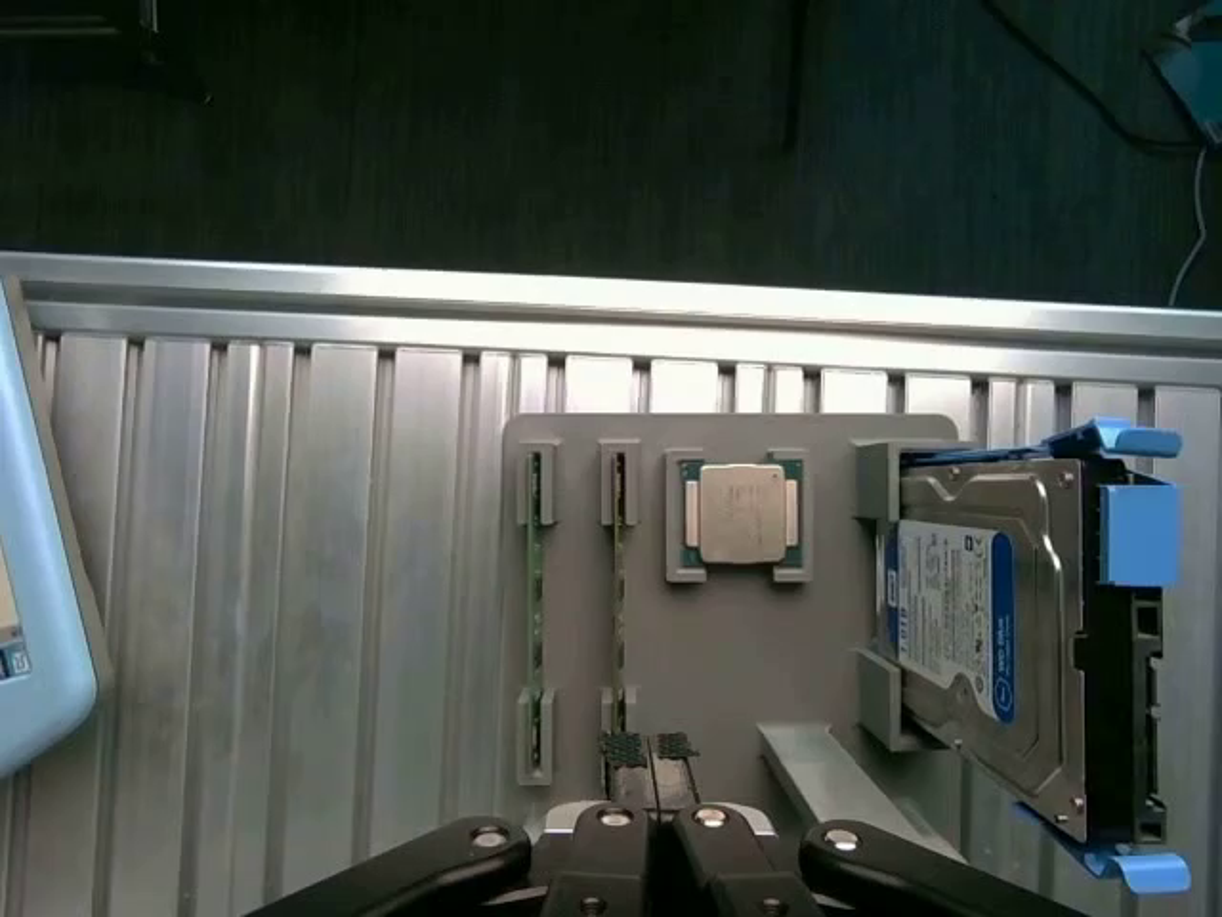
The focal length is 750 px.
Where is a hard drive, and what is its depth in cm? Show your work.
Pixel: (1024, 658)
Edge pixels: (1017, 461), (1023, 803)
Span in pixels = √((1023 - 1017)² + (803 - 461)²) = 342 px
Actual span ≈ 10.1 cm
Distance = focal length · actual span / span in pixels = 750 · 10.1 / 342 = 22.1 cm
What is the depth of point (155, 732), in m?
0.345
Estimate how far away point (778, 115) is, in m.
1.219
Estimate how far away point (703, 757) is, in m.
0.338
